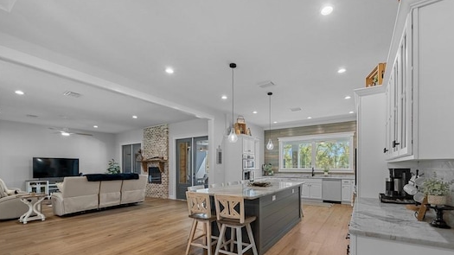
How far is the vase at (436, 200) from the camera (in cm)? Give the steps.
Opposite edges: (427, 199), (446, 201)
True span ≈ 12.6 cm
Span in pixels = √((446 - 427)² + (201 - 199)²) = 19 px
Focal length ≈ 210 px
Depth = focal length × true span / span in pixels = 210 × 12.6 / 19 = 139.3 cm
